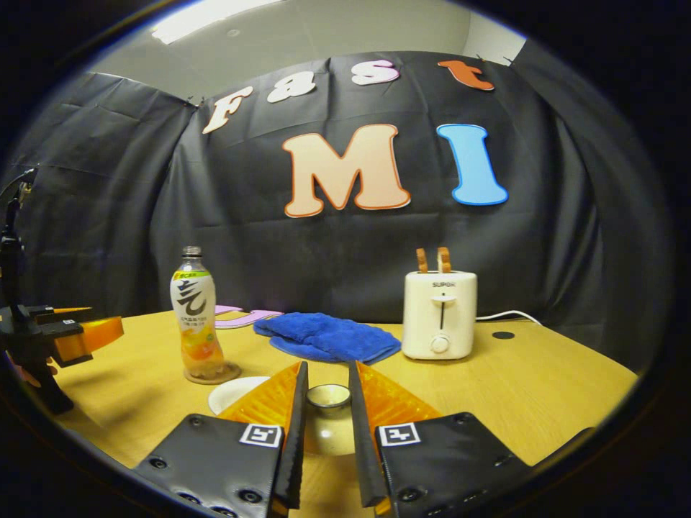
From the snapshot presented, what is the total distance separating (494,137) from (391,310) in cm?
70.1

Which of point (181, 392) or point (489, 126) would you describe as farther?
point (489, 126)

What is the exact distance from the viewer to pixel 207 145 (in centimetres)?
85.8

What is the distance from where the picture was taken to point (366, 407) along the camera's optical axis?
87mm

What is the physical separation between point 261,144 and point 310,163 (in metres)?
0.276

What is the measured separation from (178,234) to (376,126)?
94.8cm

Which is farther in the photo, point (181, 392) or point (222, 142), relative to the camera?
point (222, 142)

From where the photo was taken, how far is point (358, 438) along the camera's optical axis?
6.5cm

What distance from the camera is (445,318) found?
0.347 meters

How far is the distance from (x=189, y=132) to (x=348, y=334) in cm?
136.6

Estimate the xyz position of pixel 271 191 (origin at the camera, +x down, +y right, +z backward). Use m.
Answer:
(-0.273, -0.258, -0.750)

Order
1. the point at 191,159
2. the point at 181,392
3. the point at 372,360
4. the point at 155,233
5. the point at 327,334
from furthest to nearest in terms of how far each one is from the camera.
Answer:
the point at 191,159 > the point at 155,233 > the point at 327,334 > the point at 372,360 > the point at 181,392

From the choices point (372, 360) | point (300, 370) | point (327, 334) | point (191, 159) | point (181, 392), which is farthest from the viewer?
point (191, 159)

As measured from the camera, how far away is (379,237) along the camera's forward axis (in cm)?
65.5

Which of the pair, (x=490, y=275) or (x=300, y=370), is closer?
(x=300, y=370)

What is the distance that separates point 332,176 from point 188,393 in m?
0.692

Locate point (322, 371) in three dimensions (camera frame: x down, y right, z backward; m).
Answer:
(0.214, -0.037, -0.343)

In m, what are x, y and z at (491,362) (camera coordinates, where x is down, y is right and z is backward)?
(0.204, 0.262, -0.310)

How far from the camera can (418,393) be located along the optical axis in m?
0.261

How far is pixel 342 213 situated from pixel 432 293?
0.416m

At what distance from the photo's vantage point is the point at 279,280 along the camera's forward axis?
0.770 metres

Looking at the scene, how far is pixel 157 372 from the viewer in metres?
0.241

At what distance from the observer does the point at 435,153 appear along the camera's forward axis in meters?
0.583
